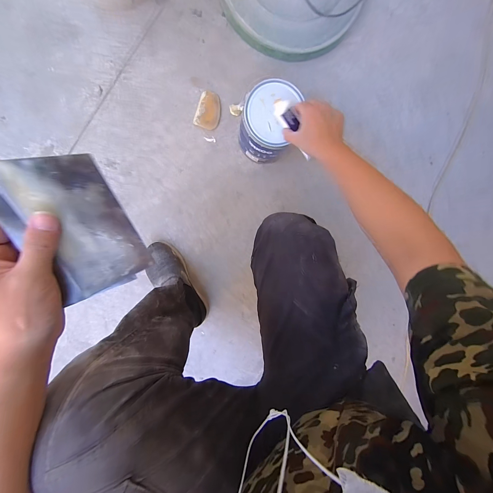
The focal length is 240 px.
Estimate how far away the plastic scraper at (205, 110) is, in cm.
67.1
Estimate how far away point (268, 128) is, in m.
0.55
